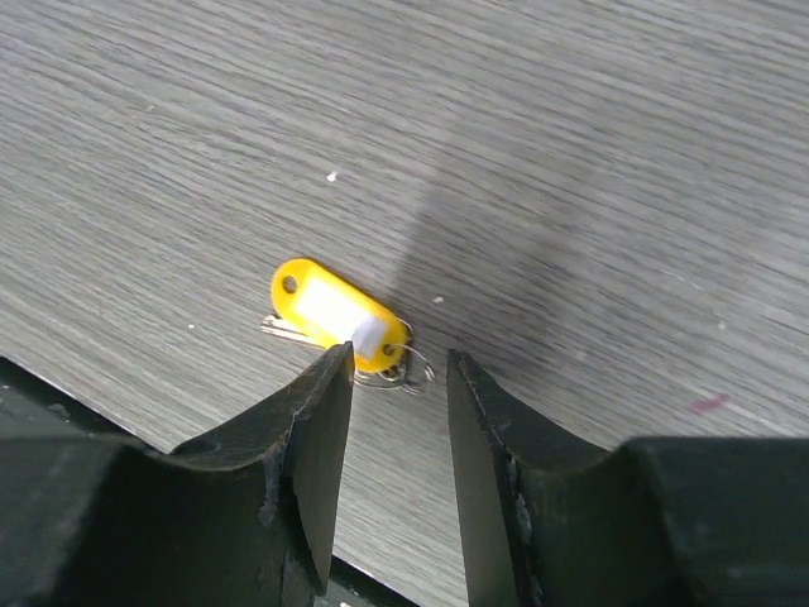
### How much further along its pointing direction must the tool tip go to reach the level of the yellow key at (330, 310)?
16 millimetres

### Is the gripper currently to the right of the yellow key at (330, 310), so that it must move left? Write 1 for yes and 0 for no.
1

